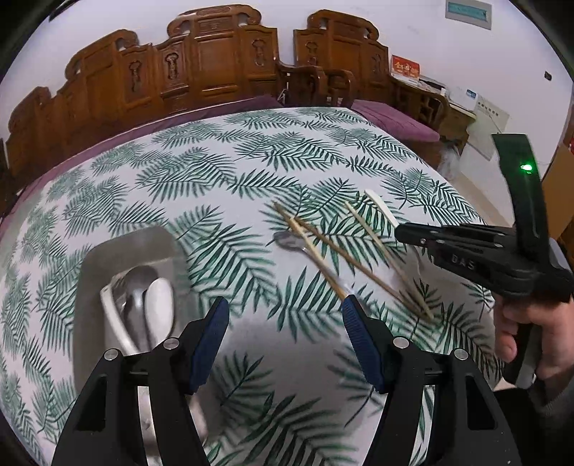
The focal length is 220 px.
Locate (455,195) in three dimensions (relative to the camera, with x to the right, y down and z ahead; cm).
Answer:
(35.1, -10.1, 35.1)

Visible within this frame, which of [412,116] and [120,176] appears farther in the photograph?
[412,116]

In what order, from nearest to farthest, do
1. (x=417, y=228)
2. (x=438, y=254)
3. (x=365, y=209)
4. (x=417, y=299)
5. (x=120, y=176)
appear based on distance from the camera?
(x=438, y=254) < (x=417, y=228) < (x=417, y=299) < (x=365, y=209) < (x=120, y=176)

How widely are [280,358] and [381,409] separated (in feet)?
0.35

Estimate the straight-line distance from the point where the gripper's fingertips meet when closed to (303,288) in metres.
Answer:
0.09

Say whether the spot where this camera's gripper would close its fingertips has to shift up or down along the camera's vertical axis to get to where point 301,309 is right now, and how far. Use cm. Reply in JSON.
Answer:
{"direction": "down", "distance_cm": 2.9}

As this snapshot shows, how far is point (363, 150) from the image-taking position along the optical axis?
0.42 m

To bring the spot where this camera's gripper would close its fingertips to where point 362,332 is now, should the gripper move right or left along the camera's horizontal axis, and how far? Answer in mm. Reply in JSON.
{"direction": "right", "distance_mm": 33}

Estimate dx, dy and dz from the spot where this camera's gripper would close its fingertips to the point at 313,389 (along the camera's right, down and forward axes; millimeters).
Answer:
(23, 89, 27)

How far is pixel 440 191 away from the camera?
0.35m

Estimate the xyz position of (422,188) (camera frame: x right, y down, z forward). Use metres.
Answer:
(0.259, -0.106, 0.353)

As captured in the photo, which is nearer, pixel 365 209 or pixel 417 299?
pixel 417 299

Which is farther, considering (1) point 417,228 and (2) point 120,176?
(2) point 120,176

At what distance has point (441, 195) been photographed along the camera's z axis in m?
0.35

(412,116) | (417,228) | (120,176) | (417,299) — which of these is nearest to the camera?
(417,228)

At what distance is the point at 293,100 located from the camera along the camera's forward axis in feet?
2.81

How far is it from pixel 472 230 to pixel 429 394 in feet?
0.54

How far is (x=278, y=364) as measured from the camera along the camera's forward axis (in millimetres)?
172

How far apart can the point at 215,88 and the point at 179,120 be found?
290 mm

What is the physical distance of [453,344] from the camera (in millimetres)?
174

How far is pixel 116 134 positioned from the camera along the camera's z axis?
0.86 metres

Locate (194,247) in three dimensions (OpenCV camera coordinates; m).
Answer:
(-0.110, 0.004, 0.248)

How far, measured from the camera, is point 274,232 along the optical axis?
267 mm

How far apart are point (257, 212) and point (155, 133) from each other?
0.48 m

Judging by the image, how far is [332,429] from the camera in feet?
0.44

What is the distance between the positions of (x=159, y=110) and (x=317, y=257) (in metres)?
1.23

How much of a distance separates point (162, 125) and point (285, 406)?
1151 mm
